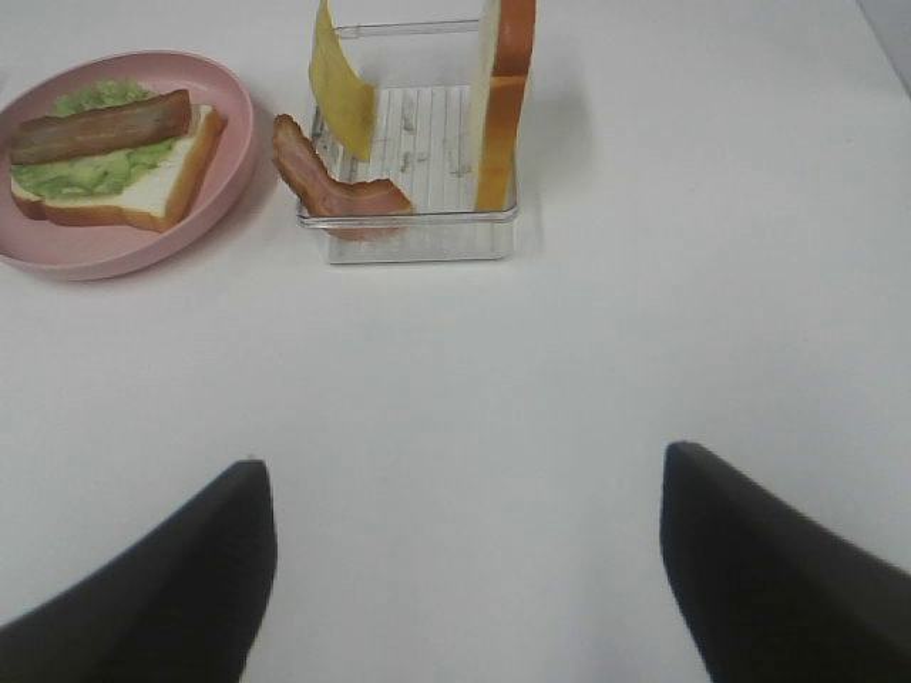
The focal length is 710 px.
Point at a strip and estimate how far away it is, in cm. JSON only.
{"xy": [49, 138], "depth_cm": 49.9}
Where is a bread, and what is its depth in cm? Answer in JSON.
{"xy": [488, 117], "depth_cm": 40.0}
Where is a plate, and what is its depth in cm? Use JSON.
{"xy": [61, 252], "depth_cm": 47.2}
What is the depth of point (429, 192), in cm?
48.3
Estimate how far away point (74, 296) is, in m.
0.459
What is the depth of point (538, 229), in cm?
45.7
